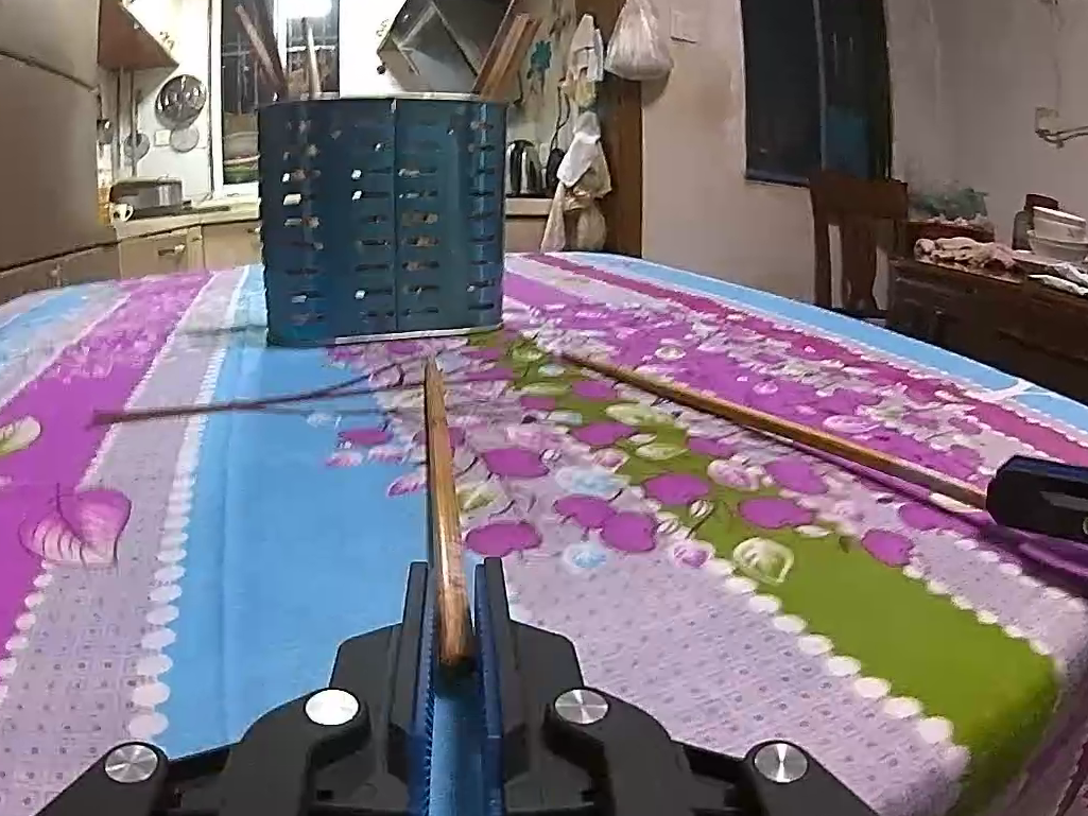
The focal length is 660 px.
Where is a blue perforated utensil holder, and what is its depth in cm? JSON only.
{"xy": [379, 194], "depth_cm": 34.7}
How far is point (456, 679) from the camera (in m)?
0.12
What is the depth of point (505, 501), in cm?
18.8
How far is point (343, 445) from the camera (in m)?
0.23
